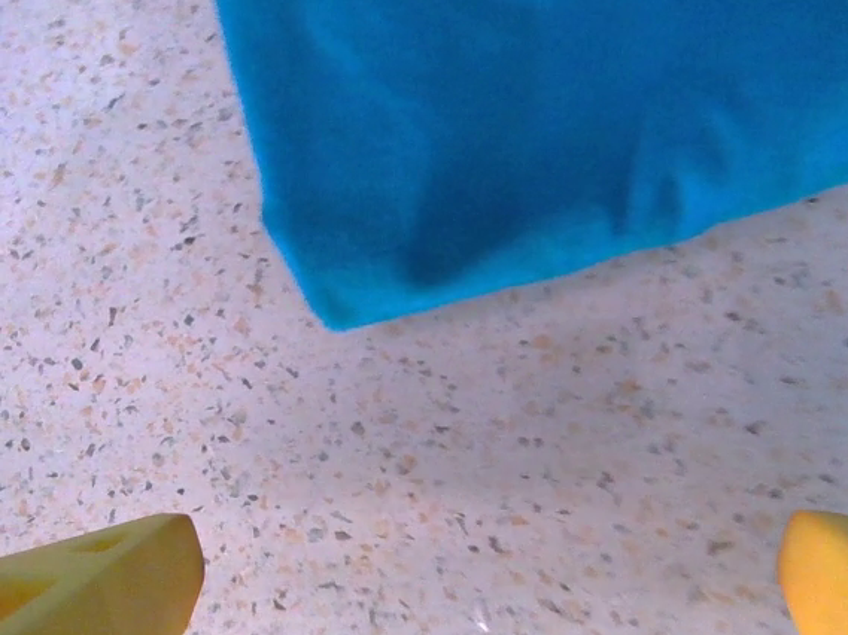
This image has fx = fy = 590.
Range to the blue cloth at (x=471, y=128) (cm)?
11.1
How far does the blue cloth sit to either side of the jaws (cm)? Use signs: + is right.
-0.3
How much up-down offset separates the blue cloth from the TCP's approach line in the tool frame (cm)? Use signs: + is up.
5.7
